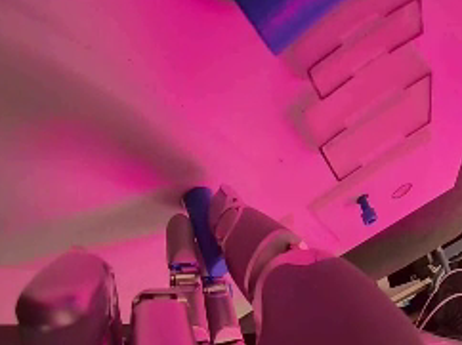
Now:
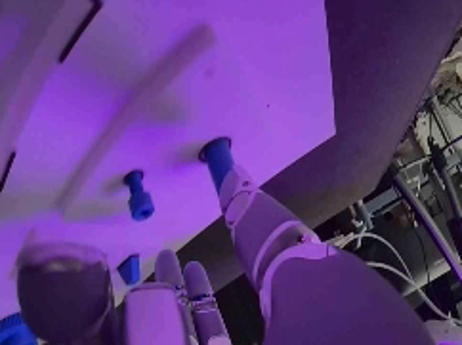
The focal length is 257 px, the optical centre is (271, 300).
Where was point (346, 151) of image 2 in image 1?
[453, 200]
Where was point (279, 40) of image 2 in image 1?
[448, 134]
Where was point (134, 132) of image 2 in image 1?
[377, 171]
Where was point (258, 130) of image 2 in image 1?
[420, 181]
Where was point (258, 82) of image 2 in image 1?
[432, 154]
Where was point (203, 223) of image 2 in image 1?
[357, 243]
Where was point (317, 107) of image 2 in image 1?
[450, 169]
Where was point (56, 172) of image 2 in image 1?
[329, 180]
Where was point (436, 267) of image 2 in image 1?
out of view
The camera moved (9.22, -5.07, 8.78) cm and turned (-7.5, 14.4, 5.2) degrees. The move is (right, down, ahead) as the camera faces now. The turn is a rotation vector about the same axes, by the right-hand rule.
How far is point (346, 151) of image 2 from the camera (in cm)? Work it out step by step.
In image 1: (453, 200)
Lens distortion: too large to triangulate
Depth: about 28.2 cm
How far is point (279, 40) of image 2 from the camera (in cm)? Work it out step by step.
In image 1: (448, 134)
Lens distortion: too large to triangulate
Depth: about 10.1 cm
